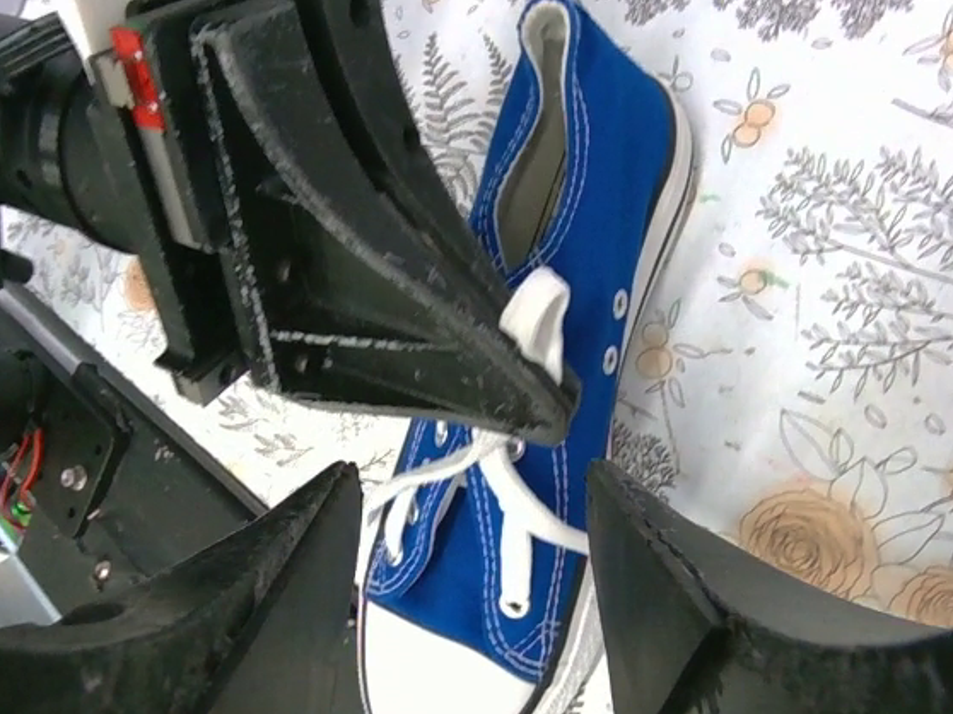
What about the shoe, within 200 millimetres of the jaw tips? yep
